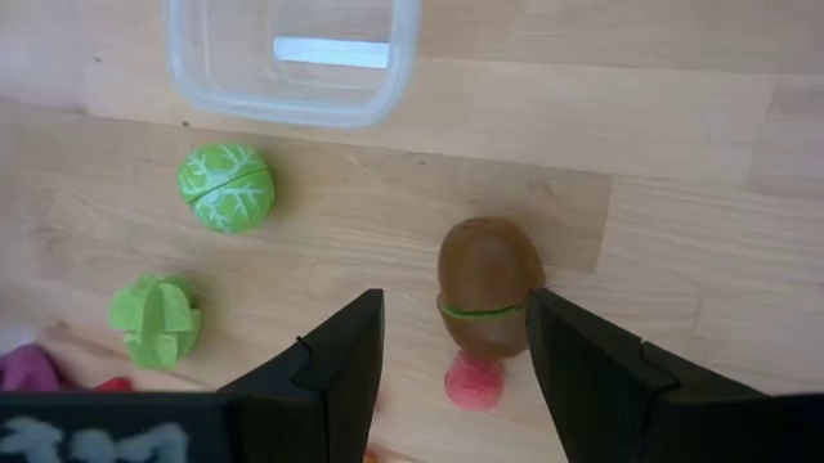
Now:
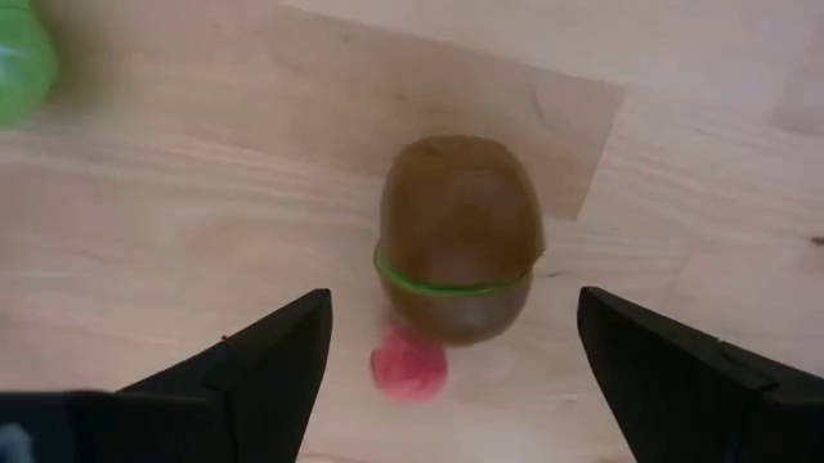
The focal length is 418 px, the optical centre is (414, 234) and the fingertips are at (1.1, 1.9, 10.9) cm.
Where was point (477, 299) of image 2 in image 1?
[495, 320]
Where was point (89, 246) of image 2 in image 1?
[281, 294]
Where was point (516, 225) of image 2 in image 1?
[516, 270]
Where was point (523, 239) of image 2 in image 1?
[522, 279]
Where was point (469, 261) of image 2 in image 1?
[488, 295]
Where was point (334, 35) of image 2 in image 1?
[415, 161]
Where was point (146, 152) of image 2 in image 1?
[314, 237]
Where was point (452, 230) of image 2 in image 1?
[475, 275]
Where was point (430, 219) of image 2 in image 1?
[463, 269]
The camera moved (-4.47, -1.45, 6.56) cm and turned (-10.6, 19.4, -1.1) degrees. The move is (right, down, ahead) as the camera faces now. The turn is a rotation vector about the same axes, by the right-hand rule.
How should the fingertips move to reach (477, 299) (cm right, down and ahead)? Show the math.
Same point in image 1: (495, 320)
Lens distortion: small
With the camera's turn undone = (495, 320) rotated by (10.6, -19.4, 1.1) degrees = (351, 241)
Parallax in x = 351 - 477 = -126 px
Pixels from centre = 351 - 414 = -63 px
Depth = (focal length × move right - pixels from centre × move ahead) / parallax = (418 × (-4.47) - (-63) × 6.56) / (-126) = (-1868.46 - (-413.28)) / (-126) = -1455.18 / (-126) = 11.5 cm
Right of the camera = (x - centre x) × depth / focal length = (477 - 414) × 11.5 / 418 = 1.7 cm
Down from the camera = (y - centre y) × depth / focal length = (299 - 234) × 11.5 / 418 = 1.8 cm
Offset = (right, down, depth) - fingertips = (1.7, 1.8, 11.5) - (1.1, 1.9, 10.9) = (0.6, -0.1, 0.6) cm
Between the fingers? maybe
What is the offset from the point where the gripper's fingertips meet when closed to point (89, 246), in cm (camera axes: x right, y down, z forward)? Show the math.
Same point in image 1: (281, 294)
Lens distortion: small
With the camera's turn undone = (281, 294) rotated by (10.6, -19.4, 1.1) degrees = (100, 215)
Parallax in y = 215 - 246 = -31 px
Pixels from centre = 215 - 234 = -19 px
Depth = (focal length × move down - pixels from centre × move ahead) / parallax = (418 × (-1.45) - (-19) × 6.56) / (-31) = (-606.1 - (-124.64)) / (-31) = -481.46 / (-31) = 15.5 cm
Right of the camera ≈ -12.2 cm
Down from the camera ≈ 0.4 cm
Offset = (right, down, depth) - fingertips = (-12.2, 0.4, 15.5) - (1.1, 1.9, 10.9) = (-13.3, -1.5, 4.6) cm
Between the fingers? no
